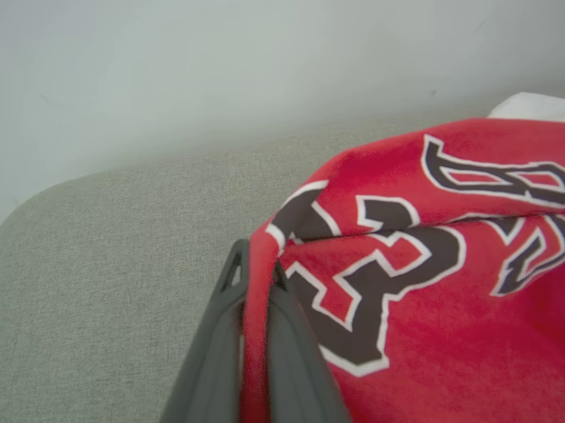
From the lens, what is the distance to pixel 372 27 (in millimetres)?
339

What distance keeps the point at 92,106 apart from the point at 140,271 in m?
0.299

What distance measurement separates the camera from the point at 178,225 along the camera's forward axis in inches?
9.01

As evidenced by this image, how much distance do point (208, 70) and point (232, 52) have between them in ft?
0.124

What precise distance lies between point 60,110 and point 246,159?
0.309 metres

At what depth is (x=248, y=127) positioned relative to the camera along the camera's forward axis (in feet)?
1.408

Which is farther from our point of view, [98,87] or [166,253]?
[98,87]

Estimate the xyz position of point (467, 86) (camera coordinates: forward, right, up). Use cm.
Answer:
(42.2, 25.5, 17.4)

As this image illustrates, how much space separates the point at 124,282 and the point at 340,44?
1.140ft

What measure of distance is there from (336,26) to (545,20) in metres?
0.257

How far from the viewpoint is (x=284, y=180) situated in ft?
0.820

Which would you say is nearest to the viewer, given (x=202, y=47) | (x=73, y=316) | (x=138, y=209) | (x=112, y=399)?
(x=112, y=399)

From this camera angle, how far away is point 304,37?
13.22 inches

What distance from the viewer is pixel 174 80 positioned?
1.165 ft

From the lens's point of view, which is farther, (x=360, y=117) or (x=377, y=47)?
(x=360, y=117)

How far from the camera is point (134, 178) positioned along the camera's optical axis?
0.894 feet

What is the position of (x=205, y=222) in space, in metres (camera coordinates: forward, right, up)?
(0.228, -0.062, -0.009)

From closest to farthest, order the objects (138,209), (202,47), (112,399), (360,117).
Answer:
(112,399), (138,209), (202,47), (360,117)

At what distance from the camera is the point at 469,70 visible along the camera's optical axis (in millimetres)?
402

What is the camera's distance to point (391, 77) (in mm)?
395

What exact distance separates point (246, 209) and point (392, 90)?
0.996 feet

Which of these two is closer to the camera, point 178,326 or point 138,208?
point 178,326

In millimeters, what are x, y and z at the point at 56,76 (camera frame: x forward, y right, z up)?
(330, -291, 176)
